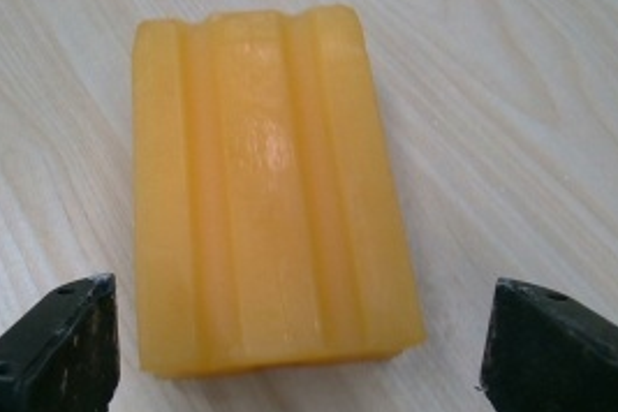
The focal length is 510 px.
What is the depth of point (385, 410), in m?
0.149
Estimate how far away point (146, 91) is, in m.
0.146
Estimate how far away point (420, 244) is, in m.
0.162
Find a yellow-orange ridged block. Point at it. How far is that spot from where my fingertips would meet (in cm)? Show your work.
Where the fingertips would meet: at (291, 295), depth ≈ 11.2 cm
Yellow-orange ridged block: at (278, 283), depth ≈ 13.0 cm
Ahead = object depth - fingertip depth = 13.0 - 11.2 = 1.8 cm
Right of the fingertips ≈ -0.2 cm
Down from the fingertips ≈ -0.2 cm
Total distance = √(ahead² + right² + down²) = √(1.8² + (-0.2)² + (-0.2)²) = 1.8 cm
